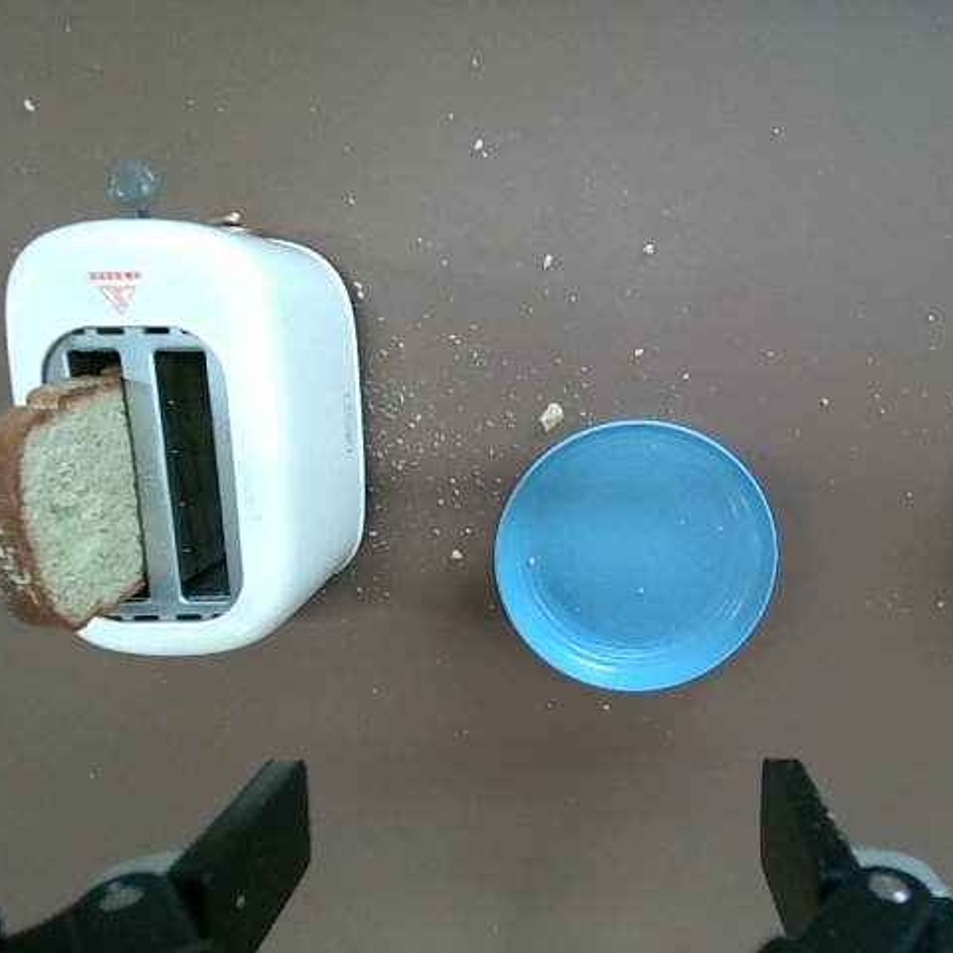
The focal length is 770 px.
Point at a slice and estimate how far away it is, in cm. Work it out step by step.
Pixel: (56, 497)
Edges: (42, 387), (69, 628)
Size in the image = sqrt((69 - 42)^2 + (628 - 387)^2) = 243 px
Physical size ≈ 10.5 cm
Distance from the camera = focal length * physical size / size in the image = 770 * 10.5 / 243 = 33.3 cm
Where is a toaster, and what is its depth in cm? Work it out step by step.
Pixel: (225, 326)
Edges: (173, 221), (205, 652)
Size in the image = sqrt((205 - 173)^2 + (652 - 221)^2) = 432 px
Physical size ≈ 21.5 cm
Distance from the camera = focal length * physical size / size in the image = 770 * 21.5 / 432 = 38.3 cm
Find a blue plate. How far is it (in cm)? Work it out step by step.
Pixel: (634, 541)
Edges: (495, 555), (775, 555)
Size in the image = 775 - 495 = 280 px
Physical size ≈ 19.7 cm
Distance from the camera = focal length * physical size / size in the image = 770 * 19.7 / 280 = 54.2 cm
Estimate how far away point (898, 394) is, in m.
0.543
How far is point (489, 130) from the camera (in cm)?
50.0
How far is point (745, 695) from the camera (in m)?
0.589
